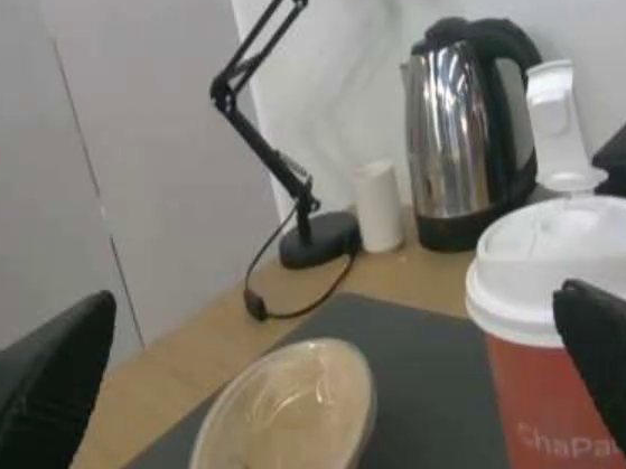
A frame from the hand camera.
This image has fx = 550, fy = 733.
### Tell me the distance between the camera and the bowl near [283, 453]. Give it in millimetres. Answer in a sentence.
That's 480mm.

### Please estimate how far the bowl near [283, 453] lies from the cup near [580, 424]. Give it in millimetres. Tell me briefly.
About 295mm, straight-line.

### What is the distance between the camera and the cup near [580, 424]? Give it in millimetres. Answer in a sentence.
The depth is 235mm.

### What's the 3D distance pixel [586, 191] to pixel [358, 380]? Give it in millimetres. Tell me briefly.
roughly 244mm

